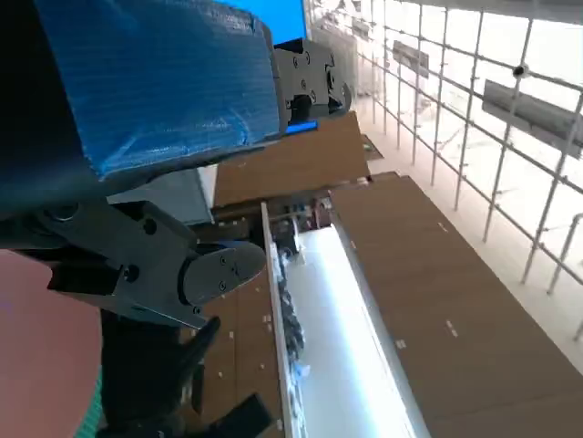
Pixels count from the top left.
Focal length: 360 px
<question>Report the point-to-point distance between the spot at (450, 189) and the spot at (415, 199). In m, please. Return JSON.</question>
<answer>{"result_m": 0.76}</answer>
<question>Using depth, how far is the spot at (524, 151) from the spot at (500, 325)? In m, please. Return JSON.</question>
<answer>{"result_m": 1.55}</answer>
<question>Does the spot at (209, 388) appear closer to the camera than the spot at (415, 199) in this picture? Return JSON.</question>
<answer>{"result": true}</answer>
